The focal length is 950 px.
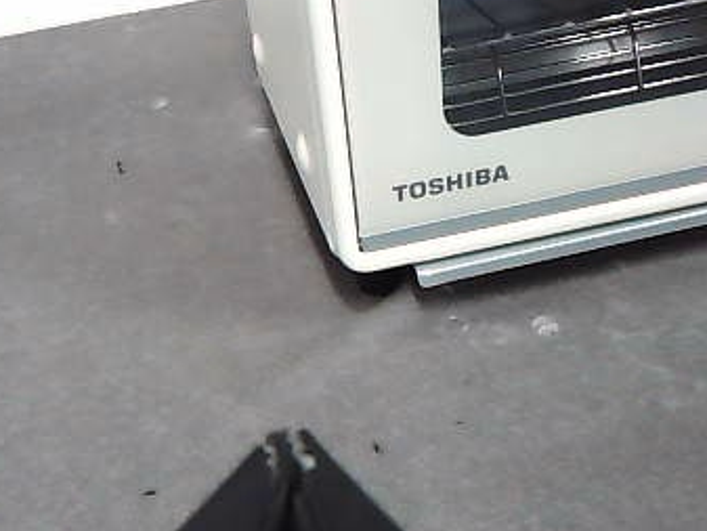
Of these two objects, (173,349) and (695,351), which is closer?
(695,351)

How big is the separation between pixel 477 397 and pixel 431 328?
4.1cm

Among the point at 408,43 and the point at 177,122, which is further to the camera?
the point at 177,122

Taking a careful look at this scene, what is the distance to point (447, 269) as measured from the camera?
35.2 centimetres

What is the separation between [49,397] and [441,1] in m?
0.192

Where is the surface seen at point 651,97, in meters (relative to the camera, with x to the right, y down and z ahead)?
(0.102, -0.058, 0.337)

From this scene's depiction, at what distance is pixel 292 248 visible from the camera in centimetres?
40.7

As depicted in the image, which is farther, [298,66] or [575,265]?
[575,265]

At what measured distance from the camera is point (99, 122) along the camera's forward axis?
21.34 inches

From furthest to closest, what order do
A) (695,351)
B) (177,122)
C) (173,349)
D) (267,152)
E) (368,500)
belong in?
(177,122) → (267,152) → (173,349) → (695,351) → (368,500)

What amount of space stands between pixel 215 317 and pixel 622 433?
15.7 centimetres

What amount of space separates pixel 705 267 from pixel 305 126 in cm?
15.9

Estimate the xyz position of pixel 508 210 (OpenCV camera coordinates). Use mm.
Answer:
(56, -20, 348)

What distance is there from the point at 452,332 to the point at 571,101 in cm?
9.1

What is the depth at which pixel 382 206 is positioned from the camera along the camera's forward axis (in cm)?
33.7

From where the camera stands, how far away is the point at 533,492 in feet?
0.927

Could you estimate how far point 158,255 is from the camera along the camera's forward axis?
0.414 metres

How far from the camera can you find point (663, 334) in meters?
0.338

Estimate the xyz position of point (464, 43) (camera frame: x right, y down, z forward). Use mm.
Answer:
(36, -72, 310)

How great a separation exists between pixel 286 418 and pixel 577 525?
9.9 centimetres

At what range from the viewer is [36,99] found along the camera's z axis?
581 mm

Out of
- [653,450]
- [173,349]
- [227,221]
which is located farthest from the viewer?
[227,221]

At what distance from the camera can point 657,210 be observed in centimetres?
35.7
